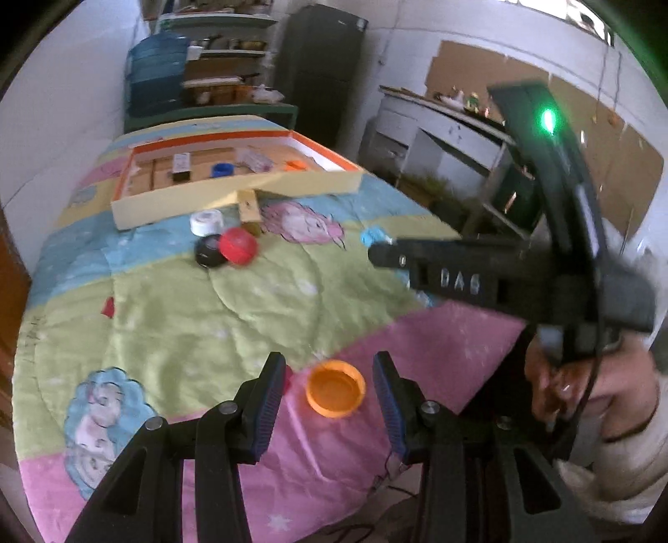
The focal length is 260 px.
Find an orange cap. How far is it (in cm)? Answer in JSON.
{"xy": [334, 389], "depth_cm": 12.8}
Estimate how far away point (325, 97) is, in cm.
177.1
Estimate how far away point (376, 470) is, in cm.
10.3
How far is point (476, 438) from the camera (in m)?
0.063
